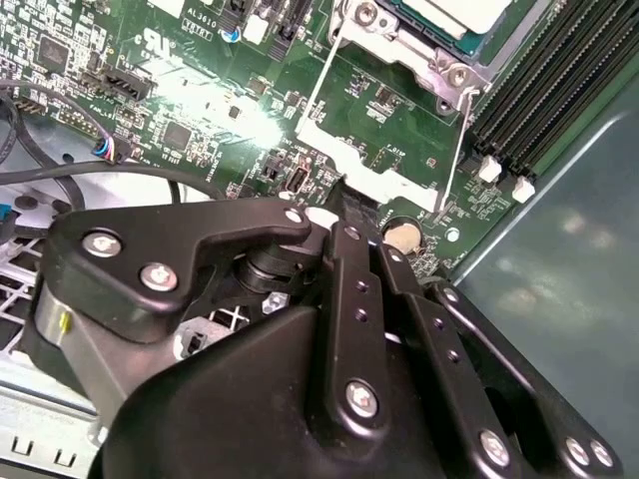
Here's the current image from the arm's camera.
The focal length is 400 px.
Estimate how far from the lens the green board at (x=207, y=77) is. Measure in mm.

172 millimetres.

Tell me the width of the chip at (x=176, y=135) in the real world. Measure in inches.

0.4 inches.

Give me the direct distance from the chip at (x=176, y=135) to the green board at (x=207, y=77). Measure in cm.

3.2 centimetres.

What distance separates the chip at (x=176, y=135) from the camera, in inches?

7.3 inches.

